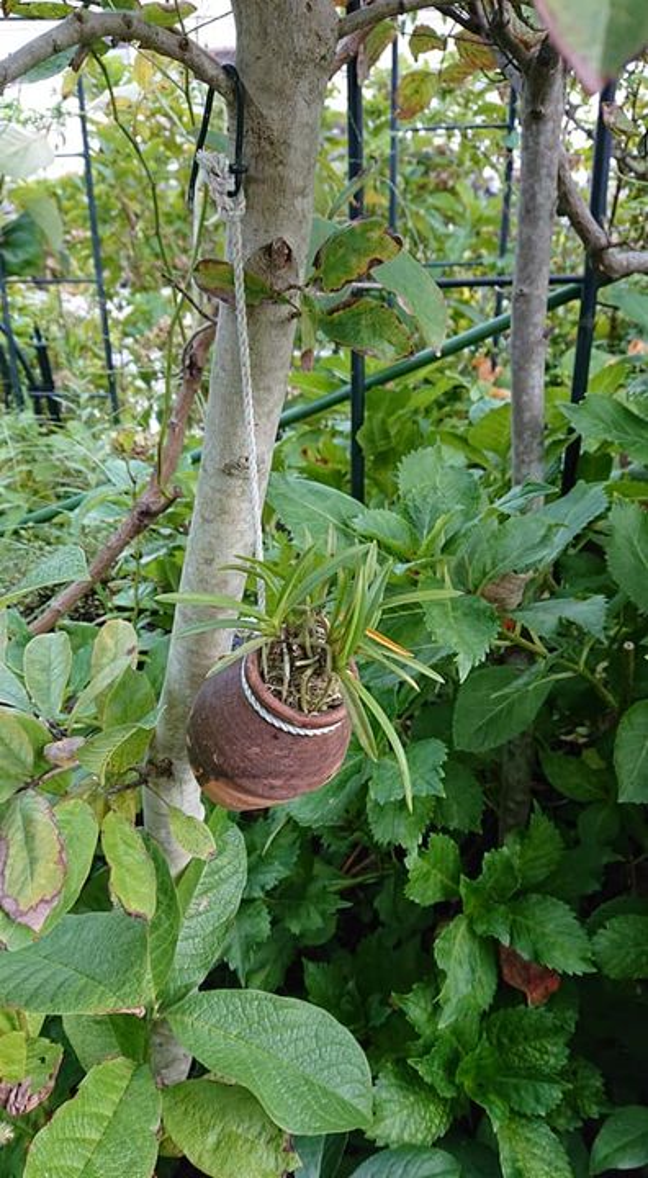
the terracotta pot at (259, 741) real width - 103mm
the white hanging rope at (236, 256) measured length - 295mm
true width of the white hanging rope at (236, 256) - 7mm
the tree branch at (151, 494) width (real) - 25mm
